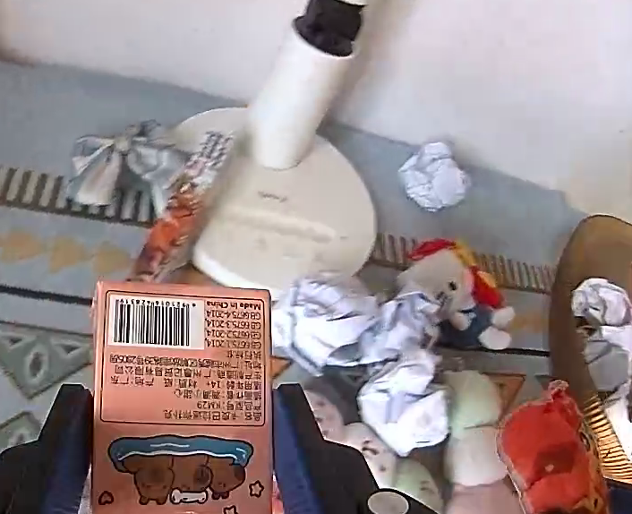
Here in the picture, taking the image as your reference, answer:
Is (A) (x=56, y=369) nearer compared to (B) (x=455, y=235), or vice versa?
(A) (x=56, y=369)

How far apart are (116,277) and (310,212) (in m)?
0.135

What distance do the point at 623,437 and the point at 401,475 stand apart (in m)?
0.185

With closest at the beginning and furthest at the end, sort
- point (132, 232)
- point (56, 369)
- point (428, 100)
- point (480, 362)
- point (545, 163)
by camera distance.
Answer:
1. point (56, 369)
2. point (132, 232)
3. point (480, 362)
4. point (428, 100)
5. point (545, 163)

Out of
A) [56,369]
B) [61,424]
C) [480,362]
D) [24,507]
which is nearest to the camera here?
[24,507]

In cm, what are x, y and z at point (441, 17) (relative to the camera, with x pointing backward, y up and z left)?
(-37.6, 17.3, -10.1)

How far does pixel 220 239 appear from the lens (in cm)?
32.3

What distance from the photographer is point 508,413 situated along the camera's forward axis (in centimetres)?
37.3

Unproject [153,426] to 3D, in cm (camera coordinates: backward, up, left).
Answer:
(-11.0, -3.6, 3.3)

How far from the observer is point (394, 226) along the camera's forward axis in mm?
420

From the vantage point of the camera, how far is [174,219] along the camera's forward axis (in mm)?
297

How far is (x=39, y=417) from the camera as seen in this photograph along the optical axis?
0.236 metres

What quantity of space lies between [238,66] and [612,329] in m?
0.348

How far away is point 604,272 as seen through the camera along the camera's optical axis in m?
0.456

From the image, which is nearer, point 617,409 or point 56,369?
point 56,369

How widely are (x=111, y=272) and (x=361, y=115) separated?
0.824 ft

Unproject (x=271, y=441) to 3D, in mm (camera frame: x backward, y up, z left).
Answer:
(-118, -41, 9)

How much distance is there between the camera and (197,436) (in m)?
0.112

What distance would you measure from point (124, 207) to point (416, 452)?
0.768 ft

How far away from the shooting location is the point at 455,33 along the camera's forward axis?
389 millimetres

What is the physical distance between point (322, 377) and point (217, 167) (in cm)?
13.8

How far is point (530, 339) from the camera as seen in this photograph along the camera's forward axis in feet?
1.394

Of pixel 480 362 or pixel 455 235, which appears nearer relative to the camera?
pixel 480 362
